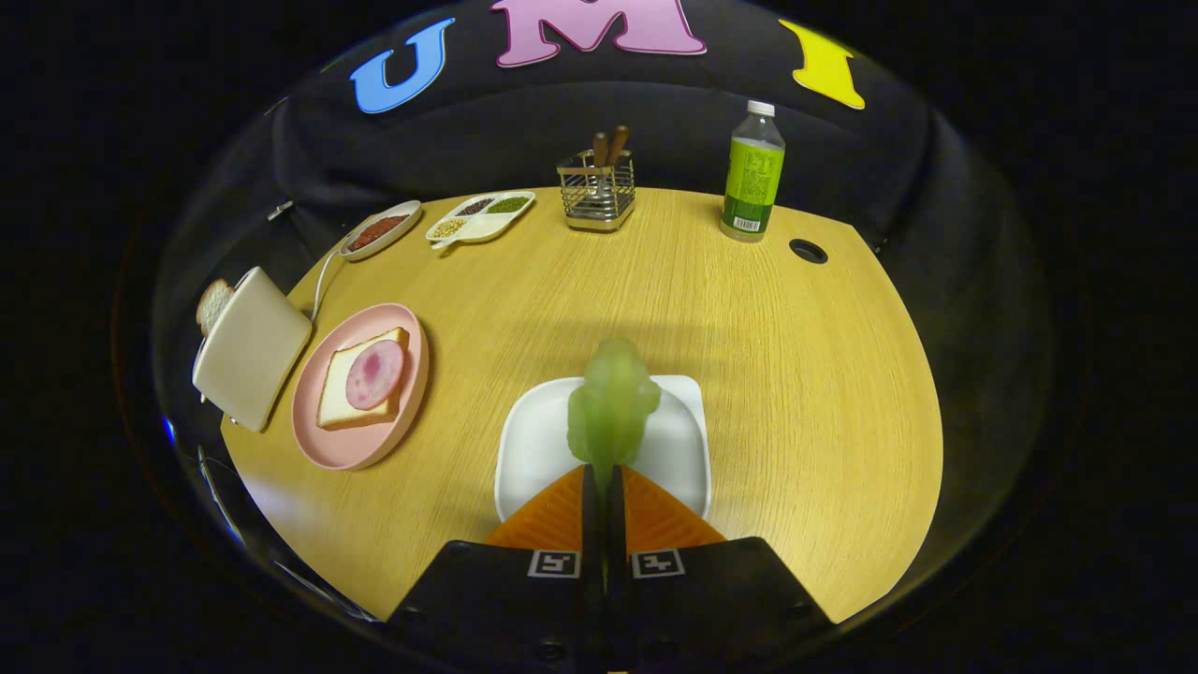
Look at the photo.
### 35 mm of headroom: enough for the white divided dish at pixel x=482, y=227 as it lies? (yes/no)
yes

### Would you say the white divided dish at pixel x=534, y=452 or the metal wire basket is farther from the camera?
the metal wire basket

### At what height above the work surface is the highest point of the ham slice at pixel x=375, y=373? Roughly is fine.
~32 mm

